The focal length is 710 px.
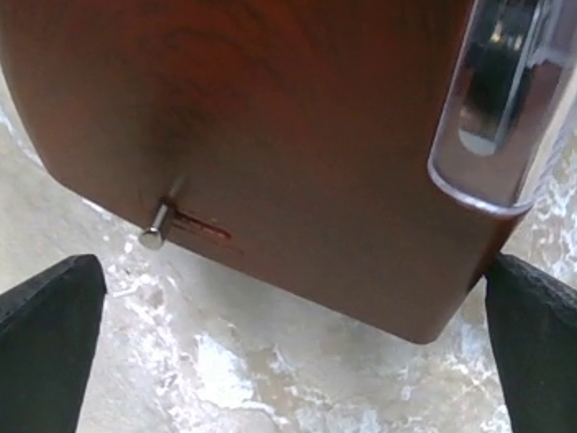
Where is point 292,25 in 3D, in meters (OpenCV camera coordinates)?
(0.001, -0.025, 0.093)

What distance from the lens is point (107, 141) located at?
139mm

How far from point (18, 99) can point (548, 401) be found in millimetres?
111

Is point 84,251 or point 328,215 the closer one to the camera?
point 328,215

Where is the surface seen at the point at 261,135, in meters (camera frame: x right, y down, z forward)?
(-0.004, -0.013, 0.116)

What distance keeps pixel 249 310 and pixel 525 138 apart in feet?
0.40

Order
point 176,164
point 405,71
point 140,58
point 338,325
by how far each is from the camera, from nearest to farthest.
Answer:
point 405,71 < point 140,58 < point 176,164 < point 338,325

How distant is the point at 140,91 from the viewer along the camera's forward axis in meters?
0.12

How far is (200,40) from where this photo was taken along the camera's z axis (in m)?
0.10

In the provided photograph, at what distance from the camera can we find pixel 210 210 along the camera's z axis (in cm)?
14.5

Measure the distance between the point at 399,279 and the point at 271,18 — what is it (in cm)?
6.3

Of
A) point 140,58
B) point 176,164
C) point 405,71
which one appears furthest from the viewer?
point 176,164

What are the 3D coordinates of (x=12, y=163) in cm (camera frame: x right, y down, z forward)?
(-8.0, -1.6, 20.5)

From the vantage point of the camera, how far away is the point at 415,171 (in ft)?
0.35

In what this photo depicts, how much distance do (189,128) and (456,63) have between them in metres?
0.05

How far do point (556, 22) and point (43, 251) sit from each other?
163 millimetres

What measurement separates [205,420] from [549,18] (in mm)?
159

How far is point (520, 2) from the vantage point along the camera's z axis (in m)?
0.08

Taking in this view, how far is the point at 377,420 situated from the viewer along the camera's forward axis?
0.20m

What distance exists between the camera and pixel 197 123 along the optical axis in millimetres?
120

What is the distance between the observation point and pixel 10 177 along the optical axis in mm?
206

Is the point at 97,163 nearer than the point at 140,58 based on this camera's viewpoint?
No

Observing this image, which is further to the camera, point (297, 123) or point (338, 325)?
point (338, 325)
